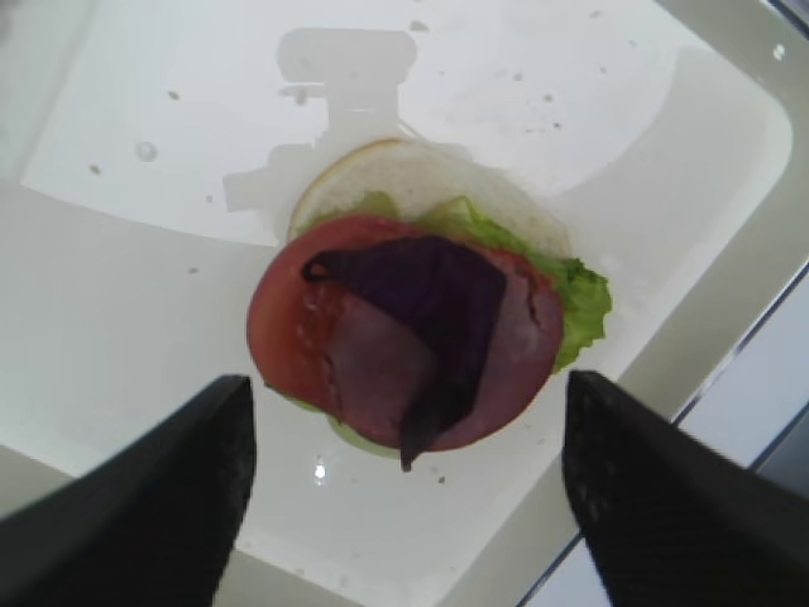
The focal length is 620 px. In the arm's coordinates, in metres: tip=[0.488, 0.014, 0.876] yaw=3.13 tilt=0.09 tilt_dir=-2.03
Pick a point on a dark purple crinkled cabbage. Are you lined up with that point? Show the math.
Dark purple crinkled cabbage: pixel (439, 287)
Going straight down, the gripper lands at: (402, 340)
Gap right in the image ≈ 0.009 m
Gap up in the image ≈ 0.015 m
Image right, in the arm's axes = (cos(yaw), sin(yaw)) = (cos(3.13), sin(3.13)) = (-1.000, 0.012)
Image up, in the arm's axes = (-sin(yaw), cos(yaw)) = (-0.012, -1.000)
Move = gap right × image right + gap up × image up = 0.009 × (-1.000, 0.012) + 0.015 × (-0.012, -1.000) = (-0.009, -0.015) m
Goal = tip + move = (0.488, 0.014) + (-0.009, -0.015) = (0.479, -0.001) m
Distance to move = √((-0.009)² + (-0.015)²) = 0.017 m
Lined up (within 0.02 m)? 0.017 < 0.02, so yes
